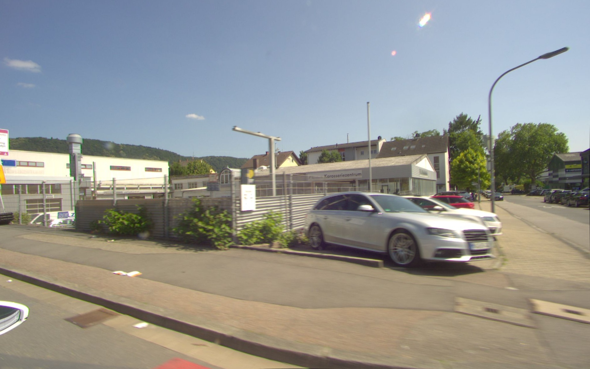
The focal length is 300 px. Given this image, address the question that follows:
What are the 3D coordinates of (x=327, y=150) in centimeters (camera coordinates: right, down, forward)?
(774, -907, 7236)

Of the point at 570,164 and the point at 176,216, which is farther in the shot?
the point at 570,164

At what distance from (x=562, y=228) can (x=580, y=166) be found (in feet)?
236

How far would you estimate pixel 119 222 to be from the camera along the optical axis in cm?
934

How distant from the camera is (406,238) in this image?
5262mm

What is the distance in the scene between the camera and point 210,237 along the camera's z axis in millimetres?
7023

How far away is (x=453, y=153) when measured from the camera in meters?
75.5

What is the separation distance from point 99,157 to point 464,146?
254ft

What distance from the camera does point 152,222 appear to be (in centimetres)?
858

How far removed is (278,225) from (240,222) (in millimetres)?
1633

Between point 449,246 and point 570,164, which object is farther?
point 570,164

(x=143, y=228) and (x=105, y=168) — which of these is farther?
(x=105, y=168)

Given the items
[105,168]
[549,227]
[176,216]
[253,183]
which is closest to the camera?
[253,183]

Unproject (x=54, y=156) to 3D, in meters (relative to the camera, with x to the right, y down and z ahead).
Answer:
(-43.52, -5.84, 54.58)

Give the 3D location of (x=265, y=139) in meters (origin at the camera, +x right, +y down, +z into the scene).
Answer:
(-0.88, -1.42, 8.70)

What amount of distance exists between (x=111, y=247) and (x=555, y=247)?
11.9 meters

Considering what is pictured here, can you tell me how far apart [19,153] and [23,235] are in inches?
2149

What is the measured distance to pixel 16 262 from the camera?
678 cm

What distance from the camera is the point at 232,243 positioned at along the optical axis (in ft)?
23.0

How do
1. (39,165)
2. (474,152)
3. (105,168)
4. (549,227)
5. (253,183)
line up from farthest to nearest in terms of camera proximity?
(474,152) → (105,168) → (39,165) → (549,227) → (253,183)

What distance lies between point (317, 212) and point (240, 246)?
7.13 feet

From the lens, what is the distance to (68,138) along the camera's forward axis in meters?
34.2

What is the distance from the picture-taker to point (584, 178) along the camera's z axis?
55628mm
